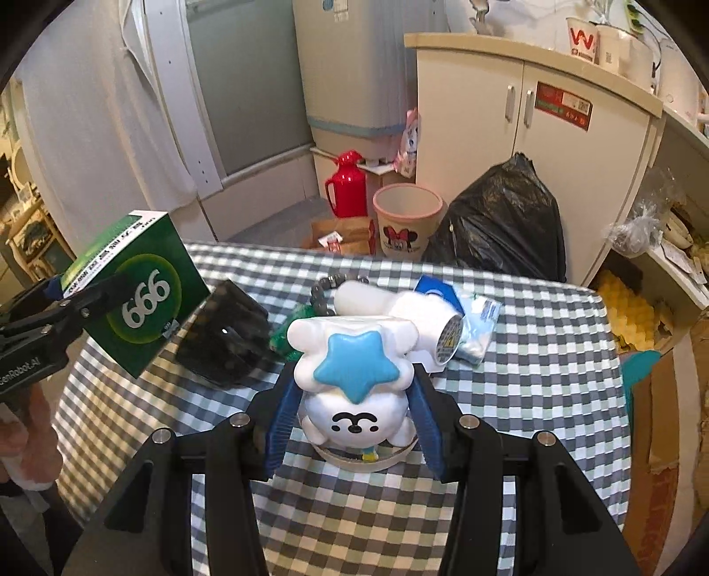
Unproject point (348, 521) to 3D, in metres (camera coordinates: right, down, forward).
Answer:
(-0.004, 0.139, 0.128)

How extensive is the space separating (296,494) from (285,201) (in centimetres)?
134.8

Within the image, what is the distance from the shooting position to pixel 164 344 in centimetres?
16.4

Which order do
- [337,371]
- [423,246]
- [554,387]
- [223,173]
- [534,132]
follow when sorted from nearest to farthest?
[337,371]
[554,387]
[534,132]
[423,246]
[223,173]

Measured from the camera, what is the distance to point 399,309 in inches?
6.69

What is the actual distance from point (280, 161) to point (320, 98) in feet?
1.22

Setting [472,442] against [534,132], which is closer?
[472,442]

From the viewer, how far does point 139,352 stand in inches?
5.70

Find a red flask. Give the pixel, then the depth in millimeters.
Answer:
(345, 184), 890 millimeters

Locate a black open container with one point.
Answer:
[223,339]

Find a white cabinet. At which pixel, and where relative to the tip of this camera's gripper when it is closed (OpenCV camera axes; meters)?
[553,128], offset (0.480, -0.444, 0.303)

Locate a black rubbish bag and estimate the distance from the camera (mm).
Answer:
(501, 222), 594 mm

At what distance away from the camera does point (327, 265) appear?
0.28 meters

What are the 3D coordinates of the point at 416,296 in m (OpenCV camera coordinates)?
(0.039, -0.001, 0.171)

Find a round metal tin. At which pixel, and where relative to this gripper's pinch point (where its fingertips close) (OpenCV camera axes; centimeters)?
[367, 458], offset (0.6, 4.6, -0.5)

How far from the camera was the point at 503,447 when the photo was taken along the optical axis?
0.07 m

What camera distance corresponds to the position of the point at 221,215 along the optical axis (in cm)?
112.4

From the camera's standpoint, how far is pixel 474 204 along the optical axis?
647 millimetres

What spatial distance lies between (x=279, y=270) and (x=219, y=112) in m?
1.03

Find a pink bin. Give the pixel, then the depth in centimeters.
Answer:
(404, 223), 83.1 centimeters

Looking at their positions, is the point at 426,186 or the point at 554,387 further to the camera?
the point at 426,186

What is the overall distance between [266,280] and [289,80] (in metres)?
1.14

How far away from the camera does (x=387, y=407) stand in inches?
3.78
